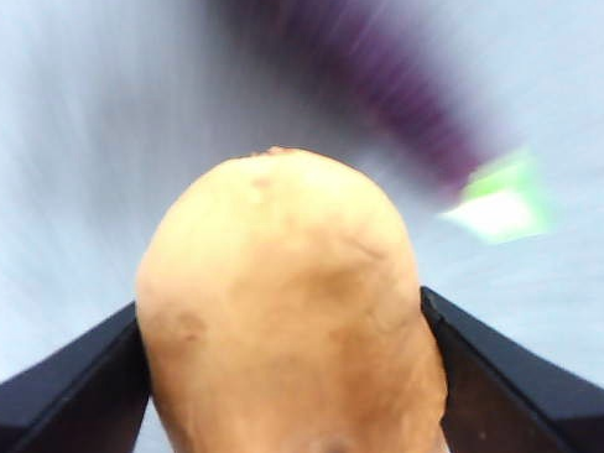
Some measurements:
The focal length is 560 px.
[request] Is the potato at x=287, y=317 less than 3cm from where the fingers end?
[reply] Nope
